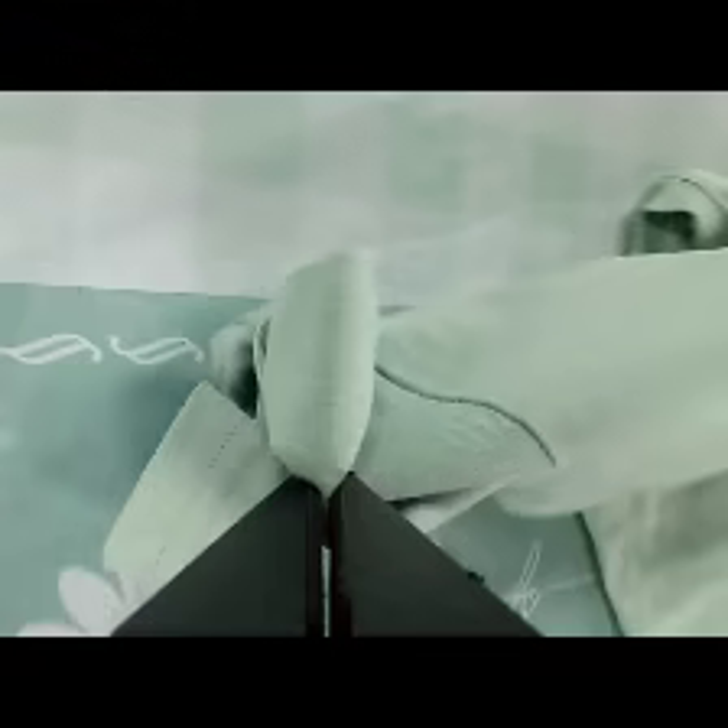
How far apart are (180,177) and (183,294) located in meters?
0.037

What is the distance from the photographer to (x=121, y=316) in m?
0.242

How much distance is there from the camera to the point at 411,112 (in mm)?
298

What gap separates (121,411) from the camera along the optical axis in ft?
0.801

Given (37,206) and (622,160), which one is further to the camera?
(622,160)

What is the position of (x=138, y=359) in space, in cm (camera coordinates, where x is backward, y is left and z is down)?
(-24.6, 6.3, -0.6)

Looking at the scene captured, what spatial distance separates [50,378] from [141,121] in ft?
0.273

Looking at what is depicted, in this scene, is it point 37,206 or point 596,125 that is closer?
point 37,206

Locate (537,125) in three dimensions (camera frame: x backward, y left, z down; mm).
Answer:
(-337, -86, -109)

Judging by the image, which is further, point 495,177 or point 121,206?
point 495,177

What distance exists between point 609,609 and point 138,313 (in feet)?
0.992

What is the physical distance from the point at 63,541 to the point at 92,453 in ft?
0.091

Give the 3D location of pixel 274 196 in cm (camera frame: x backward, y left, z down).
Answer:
(-26.8, 2.2, -6.2)

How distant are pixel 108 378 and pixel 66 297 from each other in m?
0.028

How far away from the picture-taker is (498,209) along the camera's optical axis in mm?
329

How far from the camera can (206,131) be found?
25.2 centimetres

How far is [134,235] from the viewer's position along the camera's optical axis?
0.242 metres

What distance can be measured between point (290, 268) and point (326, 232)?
2.0 centimetres

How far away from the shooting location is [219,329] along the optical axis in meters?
0.261

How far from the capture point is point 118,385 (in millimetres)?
243

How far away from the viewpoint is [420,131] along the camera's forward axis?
0.988 ft
